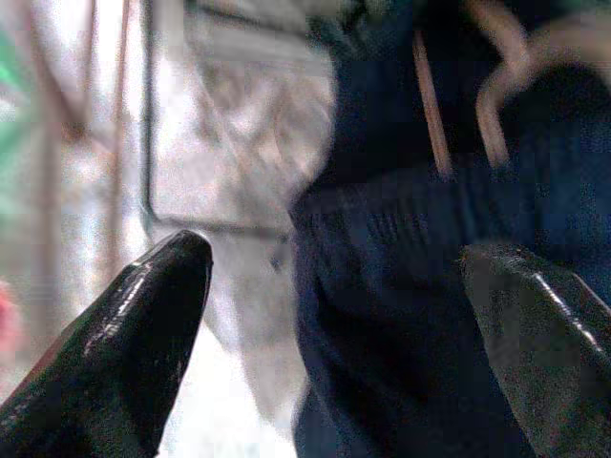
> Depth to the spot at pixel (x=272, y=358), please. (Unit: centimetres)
about 75.6 cm
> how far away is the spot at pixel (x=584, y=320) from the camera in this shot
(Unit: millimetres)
about 62 mm
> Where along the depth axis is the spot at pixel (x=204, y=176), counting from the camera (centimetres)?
about 88.9 cm
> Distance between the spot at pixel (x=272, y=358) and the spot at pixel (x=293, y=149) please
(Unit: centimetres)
about 51.3 cm
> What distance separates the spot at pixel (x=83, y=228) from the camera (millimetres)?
about 764 mm
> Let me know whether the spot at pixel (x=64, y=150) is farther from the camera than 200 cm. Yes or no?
no
